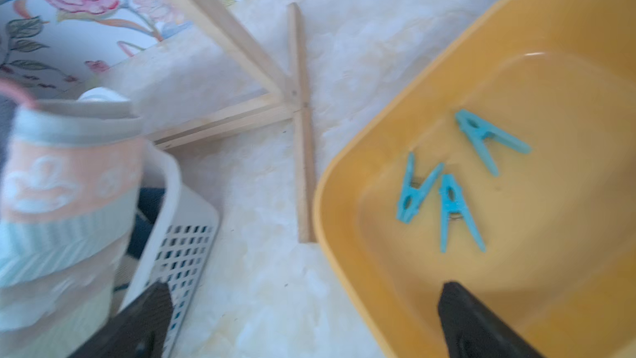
The distance between the camera and the white basket at pixel (179,244) comes out to 0.244 m.
The arm's lateral step to align the jaws with the white basket at pixel (179,244) is 0.111 m to the left.
The z-distance from the camera to the teal clothespin at pixel (479,130) is 0.220 m.
Measured along the approach axis, the fingertips are short of the striped towel at pixel (69,183) by 0.081 m.
Relative to the end effector, the teal clothespin at pixel (479,130) falls on the right.
The sideways correction needed to align the end effector with the striped towel at pixel (69,183) is 0.147 m to the left.
